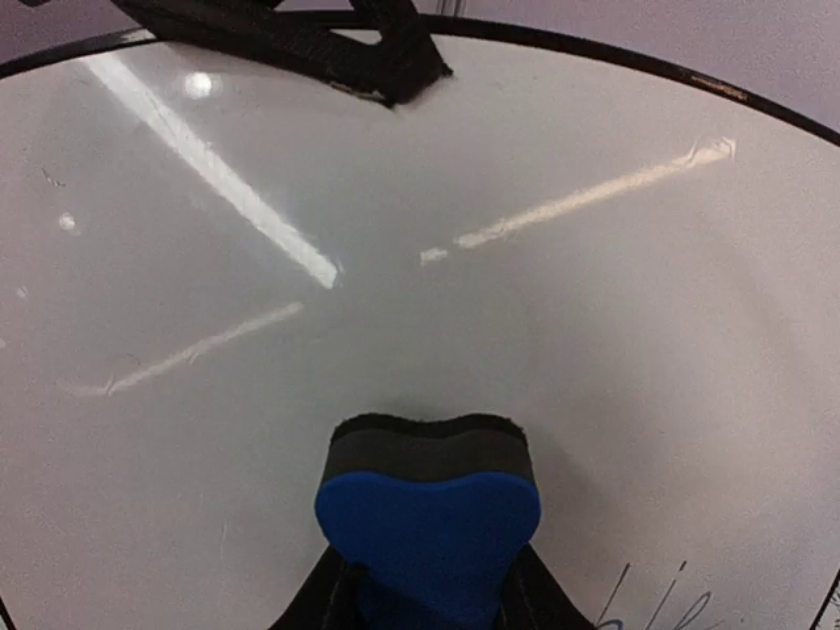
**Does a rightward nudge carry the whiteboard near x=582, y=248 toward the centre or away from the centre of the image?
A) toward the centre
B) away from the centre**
B

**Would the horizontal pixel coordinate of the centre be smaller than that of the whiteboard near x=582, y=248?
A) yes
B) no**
A

